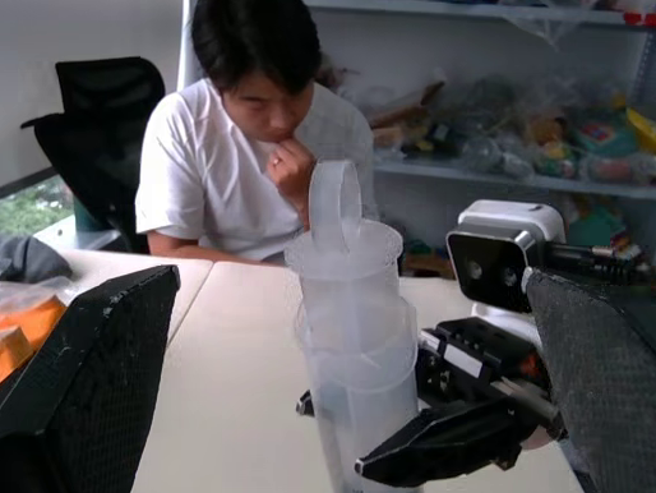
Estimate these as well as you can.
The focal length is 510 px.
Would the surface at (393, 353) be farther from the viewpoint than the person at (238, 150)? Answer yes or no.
No
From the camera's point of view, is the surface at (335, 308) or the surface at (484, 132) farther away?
surface at (484, 132)
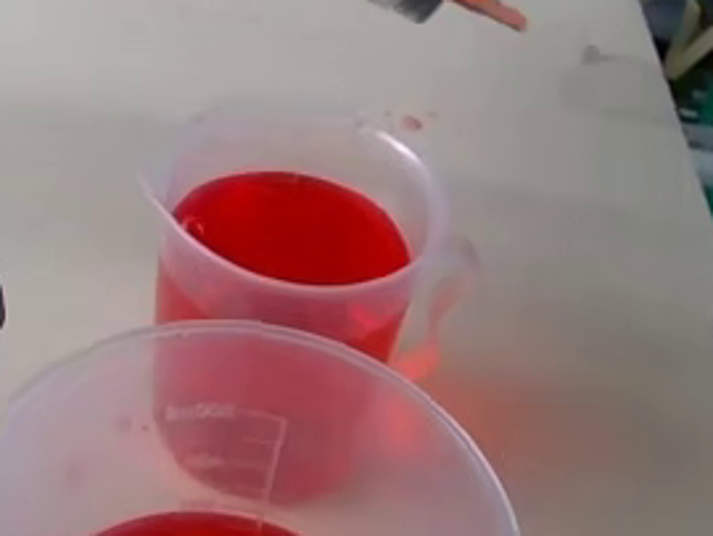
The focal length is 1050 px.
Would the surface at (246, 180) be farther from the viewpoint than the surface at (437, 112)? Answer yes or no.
No
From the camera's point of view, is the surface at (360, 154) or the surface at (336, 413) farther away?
surface at (360, 154)
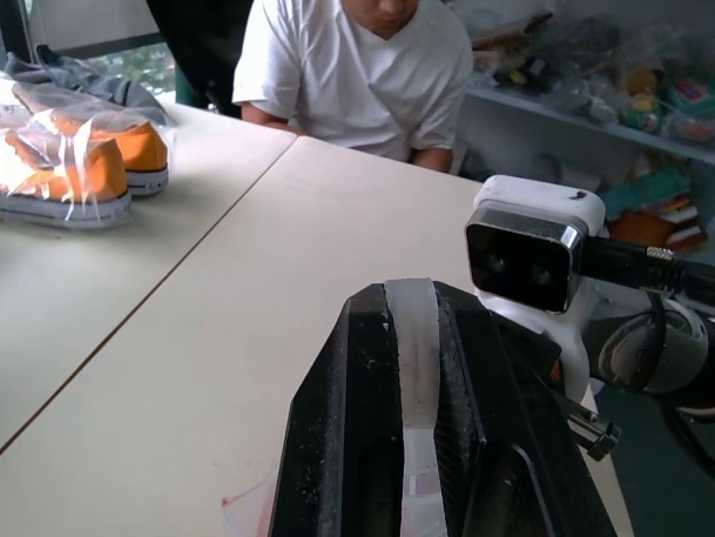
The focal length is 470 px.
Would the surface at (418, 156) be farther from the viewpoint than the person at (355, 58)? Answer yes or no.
Yes
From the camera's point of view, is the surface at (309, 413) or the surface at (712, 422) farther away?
surface at (712, 422)
